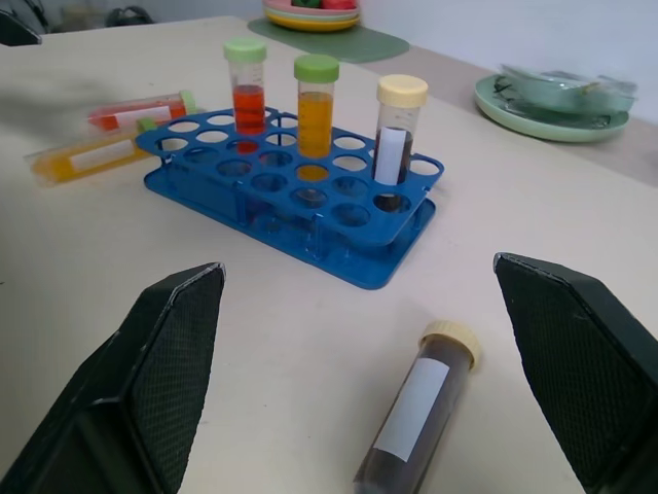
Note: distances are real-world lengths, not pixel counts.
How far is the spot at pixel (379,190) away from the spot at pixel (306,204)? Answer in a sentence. The Euclidean distance from the spot at pixel (379,190) to the spot at pixel (306,204) measures 5.8 centimetres.
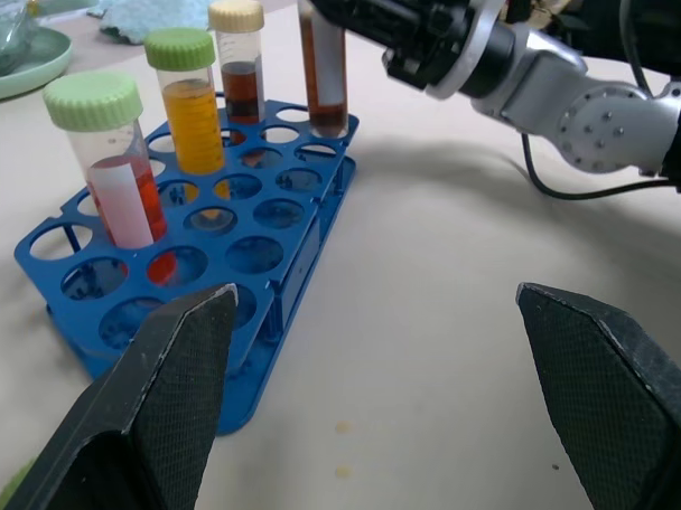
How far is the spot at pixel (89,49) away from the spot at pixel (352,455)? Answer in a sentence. The Euclidean distance from the spot at pixel (89,49) to the spot at pixel (352,455) measures 58.8 centimetres.
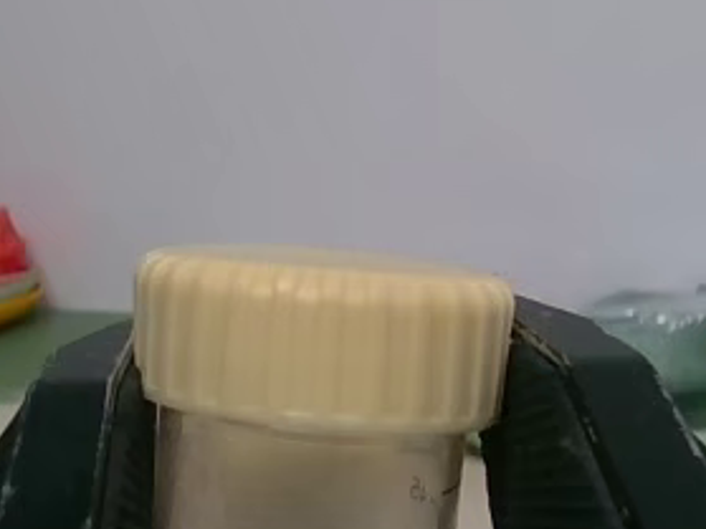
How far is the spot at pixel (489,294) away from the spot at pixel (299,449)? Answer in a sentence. The Euclidean distance from the spot at pixel (489,294) to the spot at pixel (299,449) measures 2.0 centimetres.
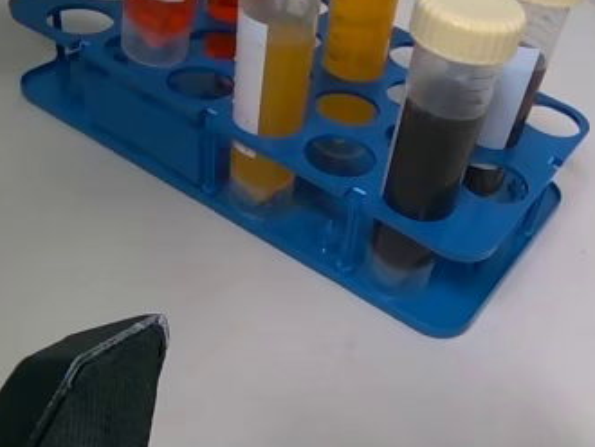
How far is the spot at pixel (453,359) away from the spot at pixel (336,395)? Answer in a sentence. The Euclidean distance from the spot at pixel (453,359) to the spot at pixel (336,395) measures 5.0 centimetres.
